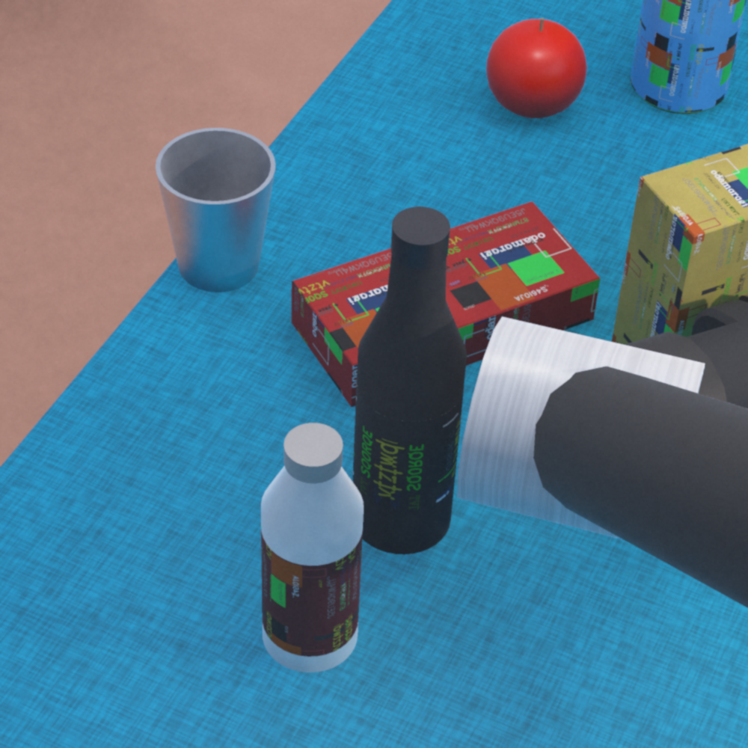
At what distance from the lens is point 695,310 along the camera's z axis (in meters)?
1.151

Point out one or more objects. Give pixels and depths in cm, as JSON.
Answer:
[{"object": "cup", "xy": [222, 227], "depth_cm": 123.6}]

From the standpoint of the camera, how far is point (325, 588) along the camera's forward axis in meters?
1.022

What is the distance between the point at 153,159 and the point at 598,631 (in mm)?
1818

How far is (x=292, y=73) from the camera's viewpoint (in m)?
2.958

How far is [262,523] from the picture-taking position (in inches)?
39.81

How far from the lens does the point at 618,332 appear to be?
122.3cm

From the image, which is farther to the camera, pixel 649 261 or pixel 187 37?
pixel 187 37

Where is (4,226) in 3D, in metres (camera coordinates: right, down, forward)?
(-0.516, -0.206, 2.689)

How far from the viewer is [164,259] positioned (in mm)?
2654

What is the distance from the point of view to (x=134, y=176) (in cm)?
277.4

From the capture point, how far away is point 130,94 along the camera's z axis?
9.538 feet

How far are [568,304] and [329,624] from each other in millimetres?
315

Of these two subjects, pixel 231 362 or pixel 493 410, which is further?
pixel 231 362

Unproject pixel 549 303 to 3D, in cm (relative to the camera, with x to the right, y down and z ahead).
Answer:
(11.3, -4.6, 124.5)

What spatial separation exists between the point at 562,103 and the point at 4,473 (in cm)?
50.0

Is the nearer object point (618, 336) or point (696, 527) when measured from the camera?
point (696, 527)

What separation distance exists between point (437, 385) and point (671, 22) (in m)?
0.467
